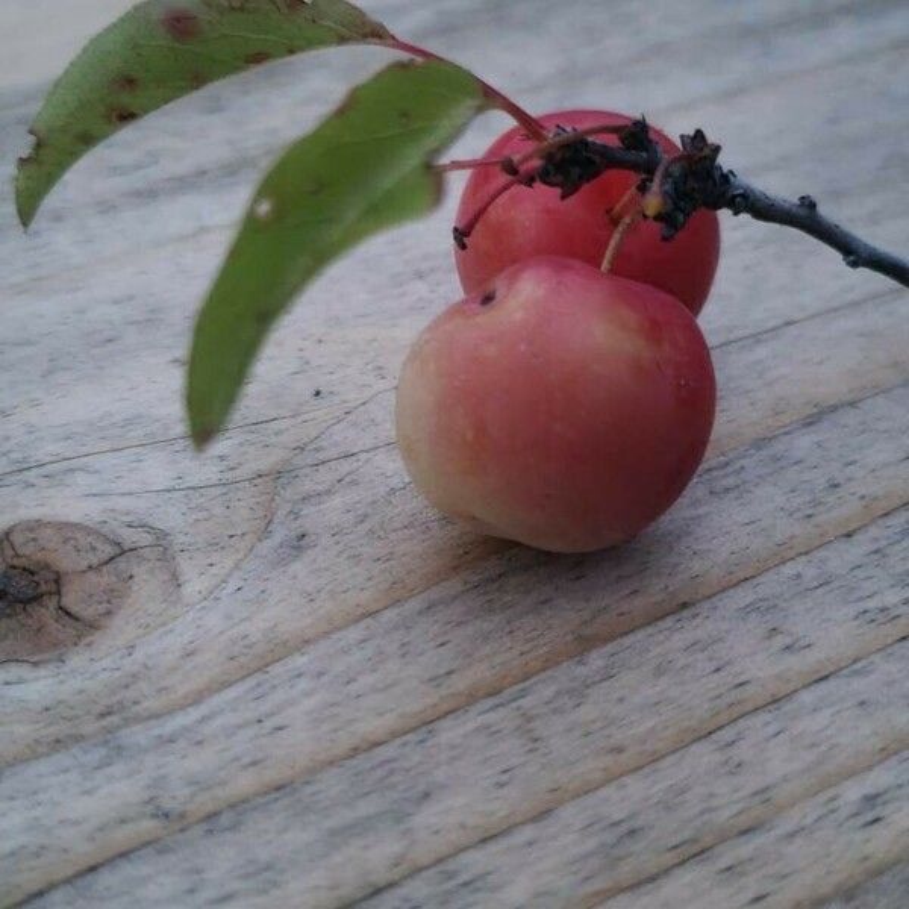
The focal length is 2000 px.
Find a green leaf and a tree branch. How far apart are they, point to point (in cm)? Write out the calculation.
Green leaf: at (324, 215), depth ≈ 15.6 cm
Tree branch: at (815, 228), depth ≈ 18.9 cm
Difference in the image plane ≈ 4.4 cm
Depth difference = 18.9 - 15.6 = 3.3 cm
Distance = √(difference in the image plane² + depth difference²) = √(4.4² + 3.3²) = 5.5 cm
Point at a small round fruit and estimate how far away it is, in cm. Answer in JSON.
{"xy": [558, 405], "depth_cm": 17.4}
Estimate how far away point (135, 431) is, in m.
0.208
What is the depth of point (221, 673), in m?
0.180
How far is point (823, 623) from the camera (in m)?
0.182
